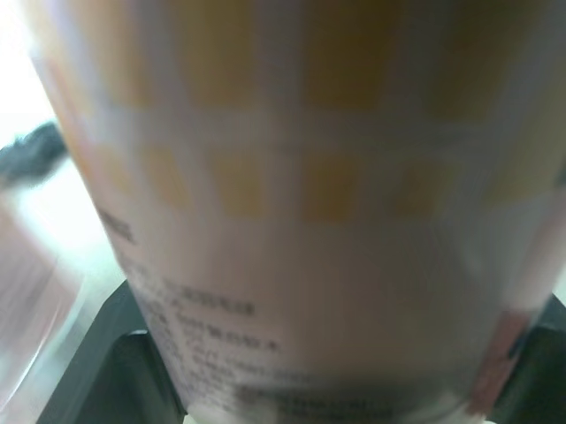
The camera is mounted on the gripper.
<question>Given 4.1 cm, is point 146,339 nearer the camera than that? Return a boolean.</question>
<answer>false</answer>
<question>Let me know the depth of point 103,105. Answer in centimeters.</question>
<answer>approximately 4.5 cm</answer>
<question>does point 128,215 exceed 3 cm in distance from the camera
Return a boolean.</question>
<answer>true</answer>
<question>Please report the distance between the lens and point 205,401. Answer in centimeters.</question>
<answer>approximately 6.3 cm</answer>
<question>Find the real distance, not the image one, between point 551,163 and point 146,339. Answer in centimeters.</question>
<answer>approximately 6.9 cm</answer>
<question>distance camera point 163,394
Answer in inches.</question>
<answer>approximately 2.6 in</answer>
